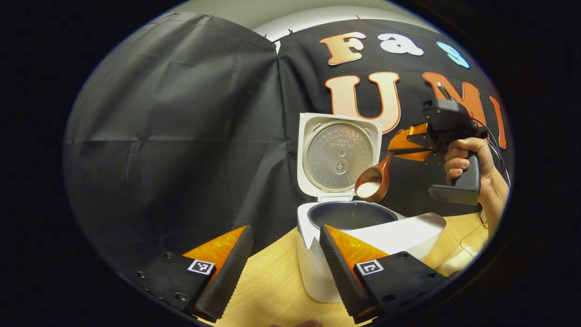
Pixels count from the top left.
Operator: What is the depth separation between the point at <294, 250> and the point at <217, 107>, the farther of the two, in centimeters? Roughly is fine.
Robot: Something like 19 centimeters.
Operator: What distance separates the point at <205, 183> from the camera, in centimeters? Roughly is fine.
Robot: About 52 centimeters from the camera.
Operator: The point at <206, 123> or the point at <267, 223>, which one's closer?
Robot: The point at <206, 123> is in front.
Operator: how far is it the point at <206, 123> to the point at <205, 183>
Measure in centimeters. Roughly is fine.
Robot: Somewhere around 27 centimeters.
Operator: Report the depth value at the point at <329, 69>. Measure in centimeters. Roughly is fine.
Robot: Close to 63 centimeters.
Operator: What is the direct line distance between the point at <178, 126> and the point at <217, 107>, in centimeters? Roughly is fine.
Robot: Just about 20 centimeters.
Operator: How far away does the point at <178, 126> sit from the point where this was shot, in centimeters? Roughly is fine.
Robot: The depth is 42 centimeters.
Operator: What is the true 3D distance from the point at <294, 250> to the point at <267, 223>, in centimeters? Roughly is fine.
Robot: Roughly 40 centimeters.
